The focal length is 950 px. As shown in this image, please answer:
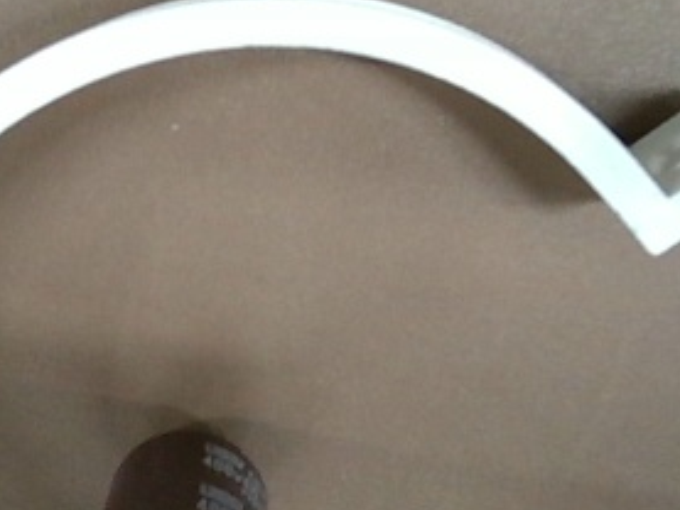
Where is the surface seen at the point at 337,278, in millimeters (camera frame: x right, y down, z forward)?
(-1, 4, 175)

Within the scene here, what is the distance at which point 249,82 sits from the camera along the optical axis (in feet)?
0.531

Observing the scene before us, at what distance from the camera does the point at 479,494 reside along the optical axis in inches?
7.55

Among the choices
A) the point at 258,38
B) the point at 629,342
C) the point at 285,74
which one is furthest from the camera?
the point at 629,342

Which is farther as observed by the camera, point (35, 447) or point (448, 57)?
point (35, 447)

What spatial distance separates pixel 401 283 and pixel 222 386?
0.039 metres

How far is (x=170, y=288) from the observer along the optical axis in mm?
171

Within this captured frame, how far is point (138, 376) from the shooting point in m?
0.176

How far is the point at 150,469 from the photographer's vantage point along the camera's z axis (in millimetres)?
164

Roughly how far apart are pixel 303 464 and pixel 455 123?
7.1 cm

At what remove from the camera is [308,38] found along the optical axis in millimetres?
141

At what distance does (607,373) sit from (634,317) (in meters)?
0.012

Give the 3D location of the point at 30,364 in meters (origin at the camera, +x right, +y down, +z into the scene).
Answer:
(-0.058, 0.020, 0.172)

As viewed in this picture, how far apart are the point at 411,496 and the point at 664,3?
0.102m

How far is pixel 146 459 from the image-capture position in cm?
16.9

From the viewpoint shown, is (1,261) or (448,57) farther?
(1,261)

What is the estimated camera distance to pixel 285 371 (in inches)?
7.05

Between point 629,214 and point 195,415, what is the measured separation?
85 mm

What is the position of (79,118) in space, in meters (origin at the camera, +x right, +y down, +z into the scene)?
(-0.045, -0.023, 0.160)

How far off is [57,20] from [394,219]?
6.8cm

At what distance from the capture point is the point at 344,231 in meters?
0.172

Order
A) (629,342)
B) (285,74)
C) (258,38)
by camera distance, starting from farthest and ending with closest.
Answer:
(629,342), (285,74), (258,38)
